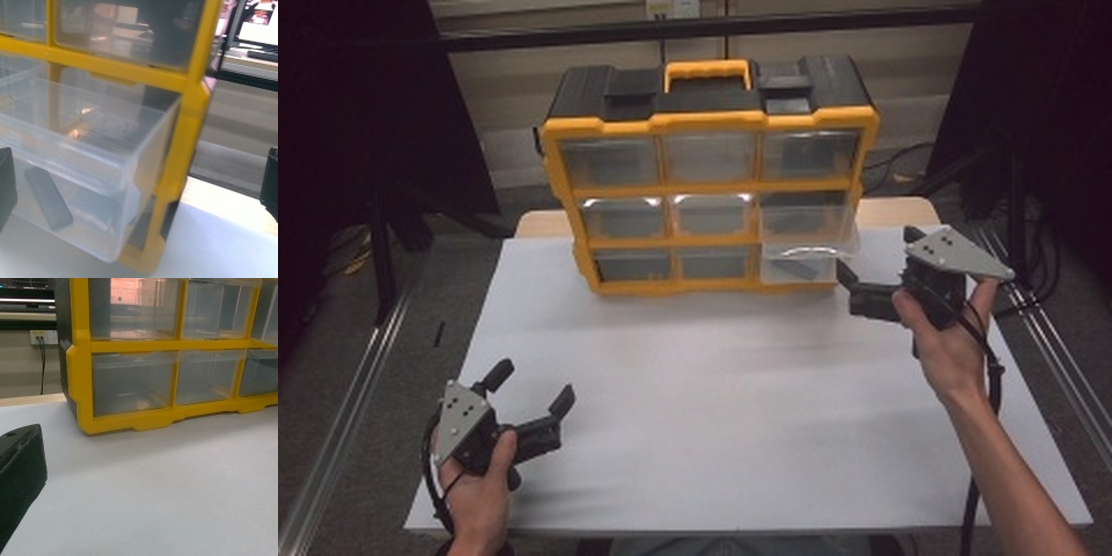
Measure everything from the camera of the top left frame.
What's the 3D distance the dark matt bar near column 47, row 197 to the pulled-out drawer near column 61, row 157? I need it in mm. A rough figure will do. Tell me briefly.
That's roughly 46mm.

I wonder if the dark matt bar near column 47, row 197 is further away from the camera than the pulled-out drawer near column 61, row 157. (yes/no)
Yes.

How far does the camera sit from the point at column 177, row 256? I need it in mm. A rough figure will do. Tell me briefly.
The camera is 297mm from the point at column 177, row 256.

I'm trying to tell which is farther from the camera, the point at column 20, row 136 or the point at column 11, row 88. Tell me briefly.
It's the point at column 11, row 88.

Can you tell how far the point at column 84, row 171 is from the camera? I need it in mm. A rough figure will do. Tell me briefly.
Somewhere near 114mm.

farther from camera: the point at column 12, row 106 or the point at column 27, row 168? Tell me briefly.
The point at column 12, row 106, I'd say.

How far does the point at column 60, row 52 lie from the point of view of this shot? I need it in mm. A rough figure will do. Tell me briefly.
Close to 205mm.

